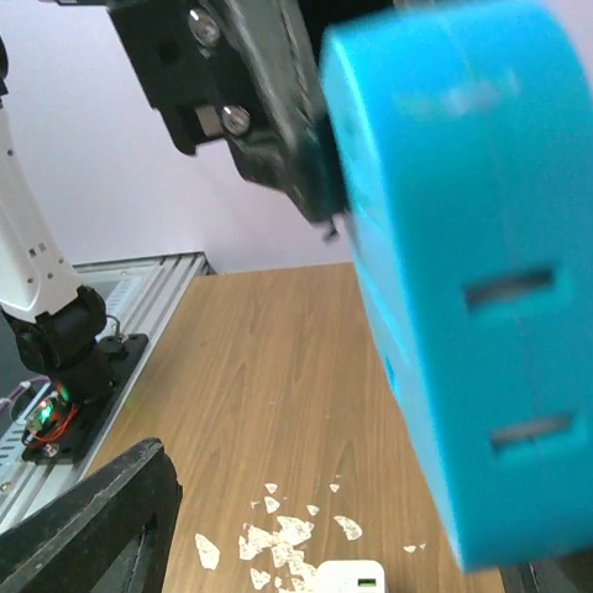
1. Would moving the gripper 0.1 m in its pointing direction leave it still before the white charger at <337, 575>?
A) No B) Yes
B
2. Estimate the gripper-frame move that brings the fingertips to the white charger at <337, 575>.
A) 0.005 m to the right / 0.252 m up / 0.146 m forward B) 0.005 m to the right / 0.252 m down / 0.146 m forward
B
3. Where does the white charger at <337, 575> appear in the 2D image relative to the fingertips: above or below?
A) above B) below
B
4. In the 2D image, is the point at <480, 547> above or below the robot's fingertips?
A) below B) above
A
